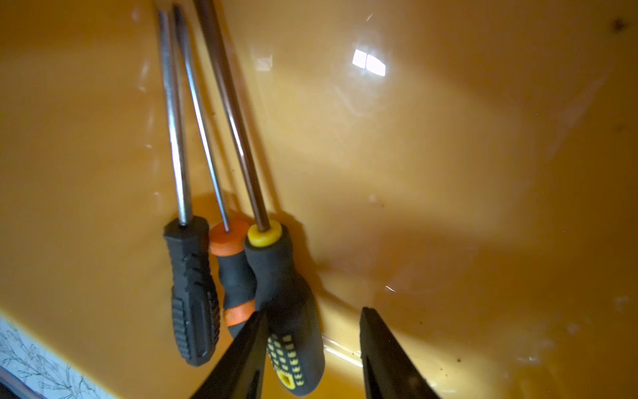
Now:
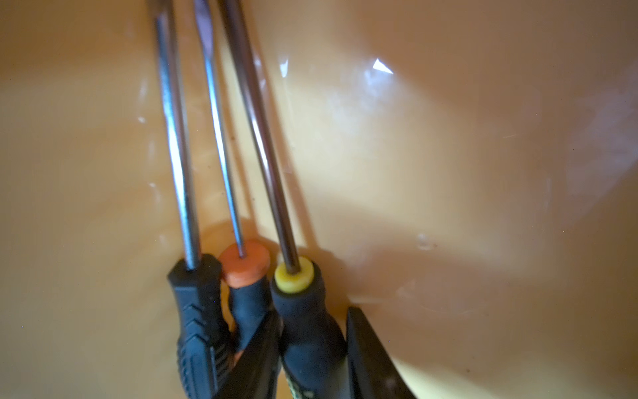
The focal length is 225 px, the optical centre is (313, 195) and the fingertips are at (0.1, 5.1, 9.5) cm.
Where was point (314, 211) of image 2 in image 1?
[279, 179]
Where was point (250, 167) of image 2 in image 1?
[228, 140]
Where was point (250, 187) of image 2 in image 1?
[229, 159]
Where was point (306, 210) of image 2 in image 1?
[272, 178]
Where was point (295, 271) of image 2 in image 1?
[266, 229]
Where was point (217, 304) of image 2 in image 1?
[206, 264]
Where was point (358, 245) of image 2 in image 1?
[319, 208]
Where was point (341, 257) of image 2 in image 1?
[304, 220]
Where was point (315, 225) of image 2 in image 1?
[280, 192]
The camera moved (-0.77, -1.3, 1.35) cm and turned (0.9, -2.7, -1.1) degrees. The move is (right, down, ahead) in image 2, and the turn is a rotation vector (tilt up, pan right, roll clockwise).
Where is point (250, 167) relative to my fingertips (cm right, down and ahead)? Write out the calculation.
Same point in image 1: (228, 140)
Lens distortion: small, but non-square pixels can throw off triangulation
Depth by eye ≈ 8.4 cm
Right of the camera = (x − centre x) × depth / focal length = (250 − 313) × 8.4 / 225 = -2.4 cm
Down from the camera = (y − centre y) × depth / focal length = (167 − 195) × 8.4 / 225 = -1.0 cm
Offset = (right, down, depth) − fingertips = (-2.4, -1.0, 8.4) − (0.1, 5.1, 9.5) = (-2.5, -6.1, -1.1) cm
Between the fingers? no
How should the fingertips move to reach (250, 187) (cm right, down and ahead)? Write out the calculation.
Same point in image 1: (229, 159)
Lens distortion: small, but non-square pixels can throw off triangulation
Depth by eye ≈ 8.8 cm
Right of the camera = (x − centre x) × depth / focal length = (250 − 313) × 8.8 / 225 = -2.5 cm
Down from the camera = (y − centre y) × depth / focal length = (187 − 195) × 8.8 / 225 = -0.3 cm
Offset = (right, down, depth) − fingertips = (-2.5, -0.3, 8.8) − (0.1, 5.1, 9.5) = (-2.6, -5.4, -0.7) cm
Between the fingers? no
